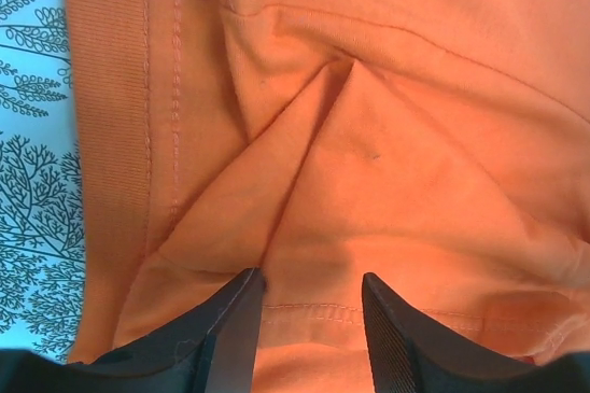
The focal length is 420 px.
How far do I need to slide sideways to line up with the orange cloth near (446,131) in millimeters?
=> right 49
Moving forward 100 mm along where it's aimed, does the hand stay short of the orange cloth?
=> No.
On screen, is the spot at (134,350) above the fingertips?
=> No.
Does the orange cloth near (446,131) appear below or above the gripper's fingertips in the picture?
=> Above.
